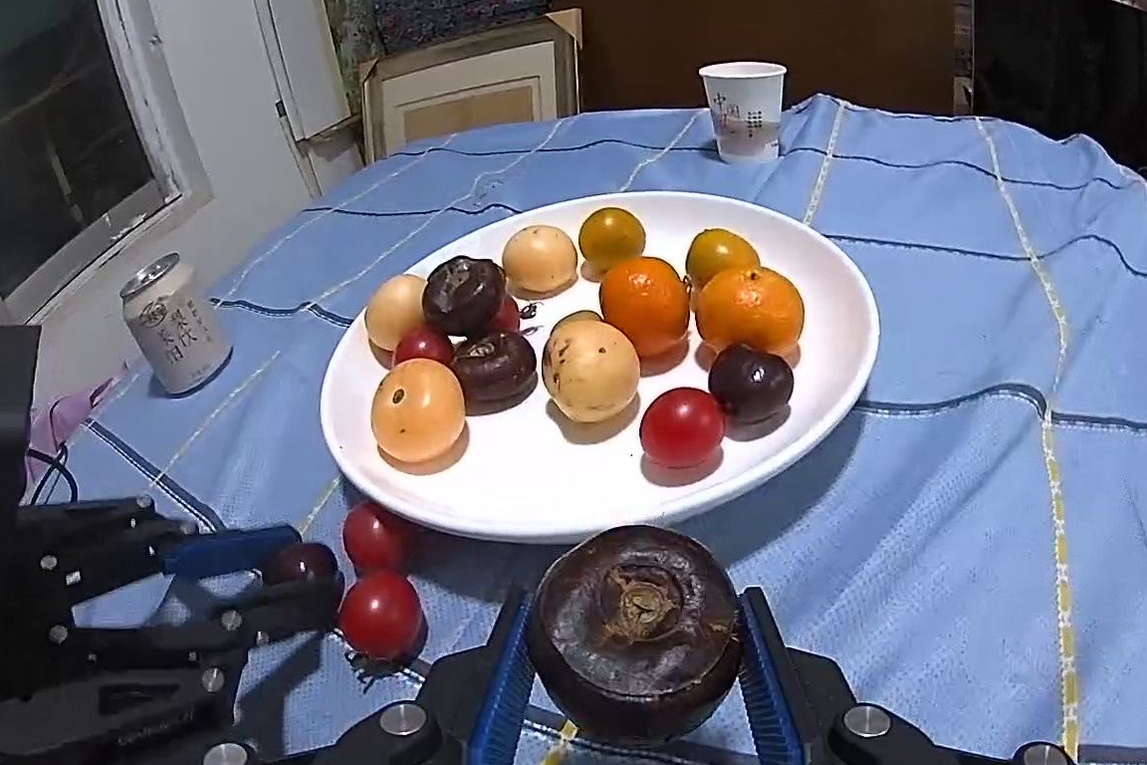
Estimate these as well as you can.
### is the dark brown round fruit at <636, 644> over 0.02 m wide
yes

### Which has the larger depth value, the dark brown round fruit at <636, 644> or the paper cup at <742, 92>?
paper cup

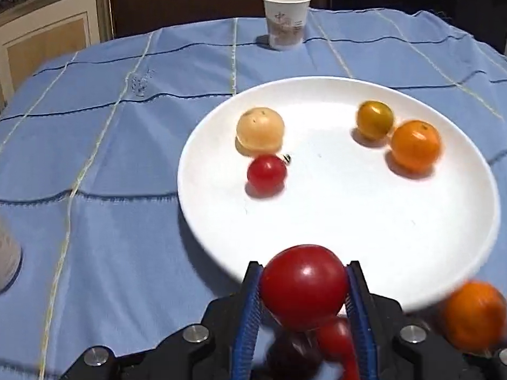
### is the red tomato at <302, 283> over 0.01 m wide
yes

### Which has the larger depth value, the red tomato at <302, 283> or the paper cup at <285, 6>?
paper cup

